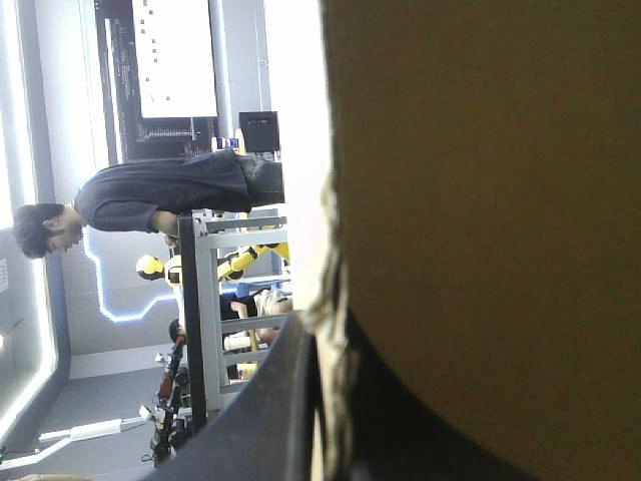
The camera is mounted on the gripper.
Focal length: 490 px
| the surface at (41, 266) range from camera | 4603 mm |
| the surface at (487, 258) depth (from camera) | 89 mm |
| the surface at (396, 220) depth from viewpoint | 87 mm |
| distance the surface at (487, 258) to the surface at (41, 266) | 5209 mm |
